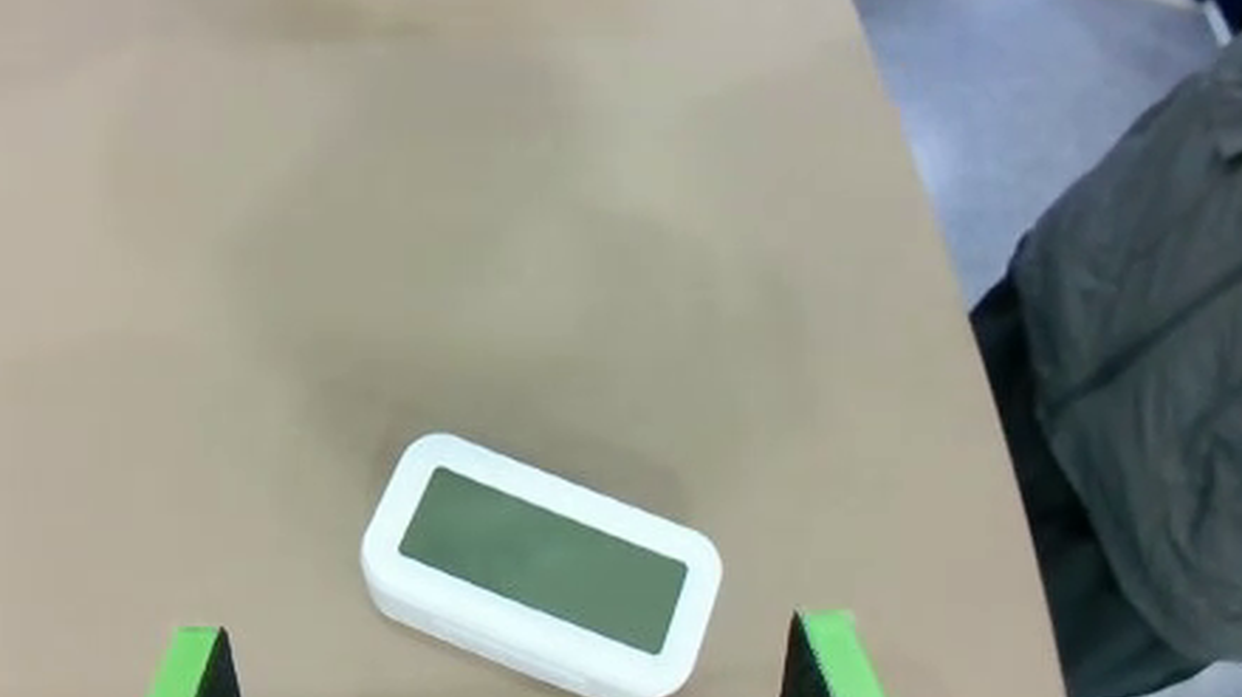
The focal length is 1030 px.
Q: how wide the bare clock is?
A) 12.4 centimetres B) 7.6 centimetres
A: B
Q: Please, the length of the bare clock?
A) 7.8 centimetres B) 13.6 centimetres
A: B
